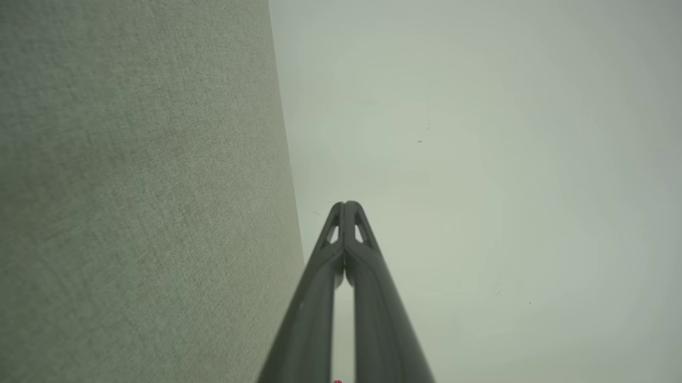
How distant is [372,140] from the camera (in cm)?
50.8

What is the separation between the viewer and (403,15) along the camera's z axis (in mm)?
398

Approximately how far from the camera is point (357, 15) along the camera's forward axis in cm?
40.1

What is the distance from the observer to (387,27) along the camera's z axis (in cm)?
40.1

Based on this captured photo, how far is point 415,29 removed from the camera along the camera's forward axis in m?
0.40

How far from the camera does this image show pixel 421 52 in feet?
1.34

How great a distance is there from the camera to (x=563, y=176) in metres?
0.42
